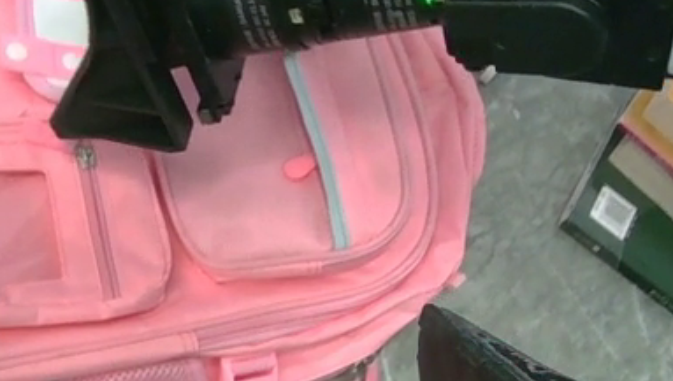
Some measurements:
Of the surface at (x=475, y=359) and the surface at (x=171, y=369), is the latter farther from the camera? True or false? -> True
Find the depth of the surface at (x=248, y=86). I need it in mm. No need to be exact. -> 461
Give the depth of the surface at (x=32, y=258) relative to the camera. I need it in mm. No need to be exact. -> 378
